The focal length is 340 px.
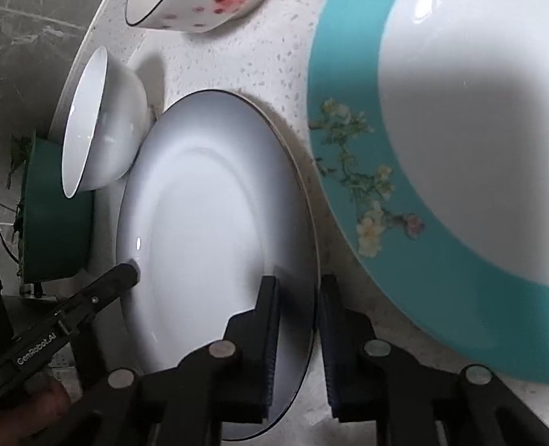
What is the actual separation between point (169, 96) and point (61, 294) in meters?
0.35

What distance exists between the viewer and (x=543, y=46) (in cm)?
6.4

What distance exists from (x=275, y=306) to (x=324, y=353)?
3.2 cm

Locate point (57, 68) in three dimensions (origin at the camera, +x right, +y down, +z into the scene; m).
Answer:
(-0.235, -0.159, 0.271)

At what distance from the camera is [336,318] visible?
0.320 feet

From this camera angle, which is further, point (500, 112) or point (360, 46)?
point (360, 46)

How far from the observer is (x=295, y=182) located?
128mm

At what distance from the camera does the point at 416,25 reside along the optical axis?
93mm

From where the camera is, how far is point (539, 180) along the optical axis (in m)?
0.07

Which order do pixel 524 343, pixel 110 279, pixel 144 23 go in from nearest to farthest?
pixel 524 343 < pixel 144 23 < pixel 110 279

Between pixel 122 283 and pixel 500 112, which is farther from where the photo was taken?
pixel 122 283

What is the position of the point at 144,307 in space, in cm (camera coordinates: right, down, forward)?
(-9.3, 6.1, 22.0)

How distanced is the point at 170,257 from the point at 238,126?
9.5cm

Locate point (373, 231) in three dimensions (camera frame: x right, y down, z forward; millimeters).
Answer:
(28, 3, 94)

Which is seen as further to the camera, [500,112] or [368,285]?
[368,285]

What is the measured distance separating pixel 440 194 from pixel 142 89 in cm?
19.7

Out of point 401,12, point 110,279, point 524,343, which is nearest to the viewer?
point 524,343

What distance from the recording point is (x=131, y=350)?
0.25 metres

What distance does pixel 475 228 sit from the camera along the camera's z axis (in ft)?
0.27

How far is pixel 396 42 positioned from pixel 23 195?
1.335 feet

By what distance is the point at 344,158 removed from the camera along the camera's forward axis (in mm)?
102

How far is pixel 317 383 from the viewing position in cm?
11.9

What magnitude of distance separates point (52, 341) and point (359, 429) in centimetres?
18.0
